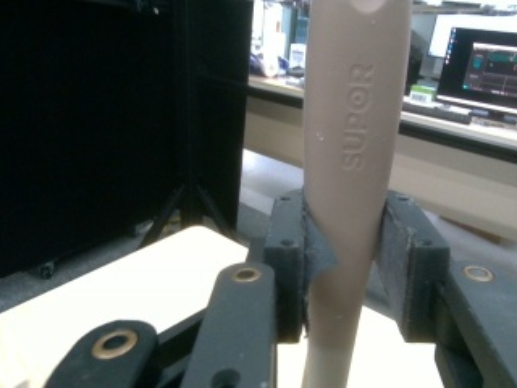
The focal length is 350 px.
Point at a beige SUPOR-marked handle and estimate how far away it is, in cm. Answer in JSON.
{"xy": [359, 33], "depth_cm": 7.2}
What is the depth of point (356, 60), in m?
0.074
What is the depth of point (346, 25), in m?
0.072
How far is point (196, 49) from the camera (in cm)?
128.5
